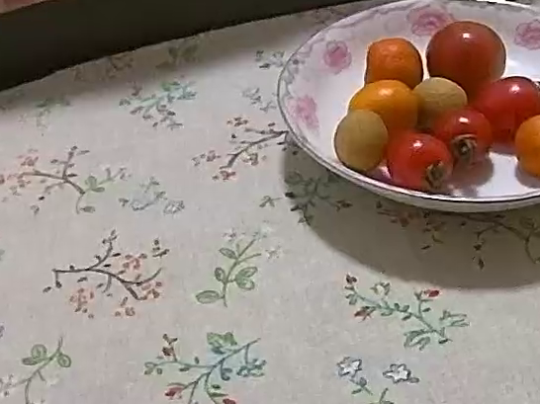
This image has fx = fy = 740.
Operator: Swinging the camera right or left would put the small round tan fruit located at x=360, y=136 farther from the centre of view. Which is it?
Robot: left
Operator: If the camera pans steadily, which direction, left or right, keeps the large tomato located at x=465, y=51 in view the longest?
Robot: right
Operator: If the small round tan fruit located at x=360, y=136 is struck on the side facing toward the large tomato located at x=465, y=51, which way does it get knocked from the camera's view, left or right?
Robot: left
